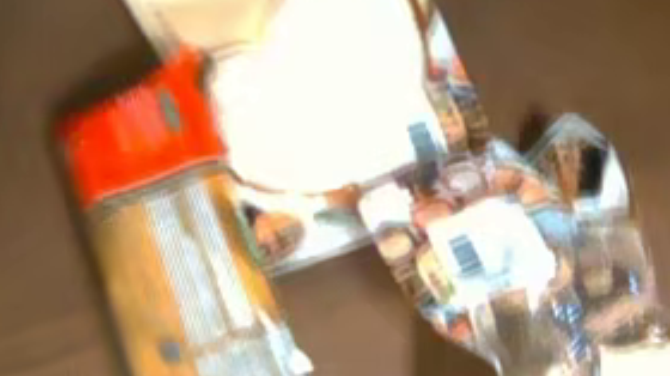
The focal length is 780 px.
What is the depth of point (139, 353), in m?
0.360
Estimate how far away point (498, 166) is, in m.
0.381
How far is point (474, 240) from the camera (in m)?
0.367
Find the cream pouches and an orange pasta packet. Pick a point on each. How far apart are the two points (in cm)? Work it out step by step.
Cream pouches: at (537, 317), depth ≈ 35.5 cm
Orange pasta packet: at (214, 350), depth ≈ 35.2 cm
Difference in the image plane ≈ 14.8 cm
Depth difference = 35.5 - 35.2 = 0.3 cm
Distance = √(difference in the image plane² + depth difference²) = √(14.8² + 0.3²) = 14.8 cm
